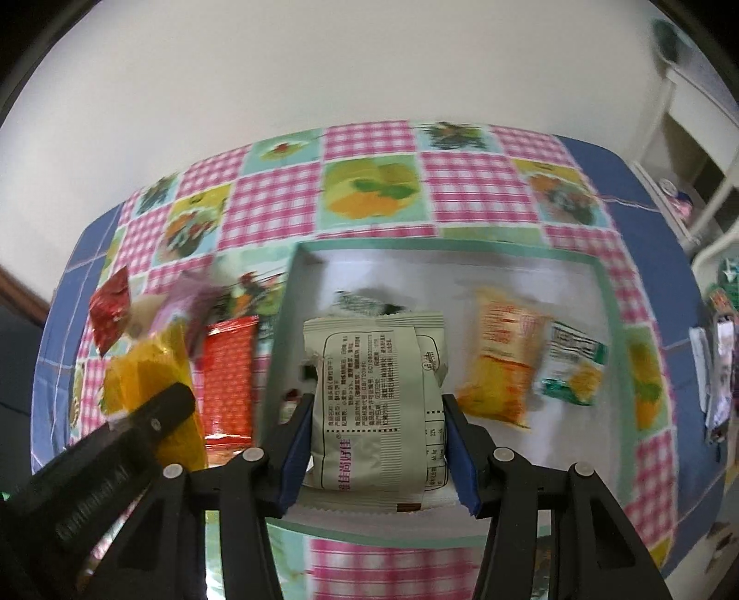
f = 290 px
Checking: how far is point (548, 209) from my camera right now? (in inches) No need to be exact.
about 11 inches

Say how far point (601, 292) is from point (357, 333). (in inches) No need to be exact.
about 10 inches

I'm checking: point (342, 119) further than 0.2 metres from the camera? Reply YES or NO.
YES

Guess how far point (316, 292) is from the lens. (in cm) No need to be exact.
about 25 centimetres

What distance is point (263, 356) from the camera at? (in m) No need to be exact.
about 0.23 metres

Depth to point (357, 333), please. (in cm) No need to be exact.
about 12 centimetres

